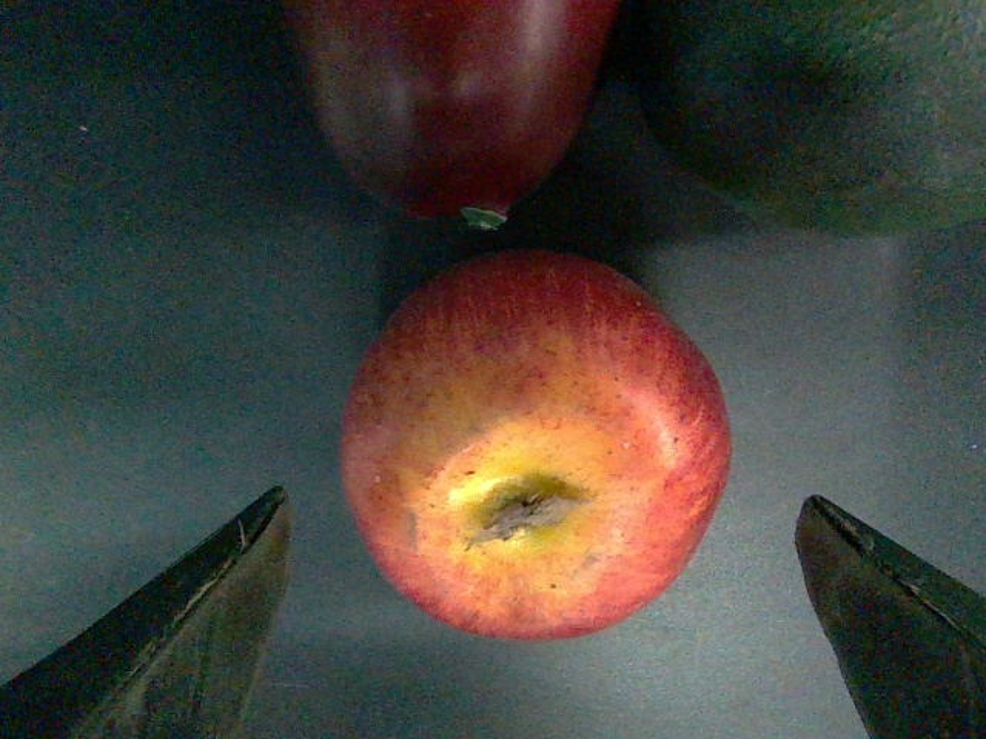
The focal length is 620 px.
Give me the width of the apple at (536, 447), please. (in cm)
7.3cm.
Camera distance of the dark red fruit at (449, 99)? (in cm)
9.9cm.
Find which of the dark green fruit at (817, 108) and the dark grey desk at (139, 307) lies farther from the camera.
The dark grey desk.
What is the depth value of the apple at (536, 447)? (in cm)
10.1cm.
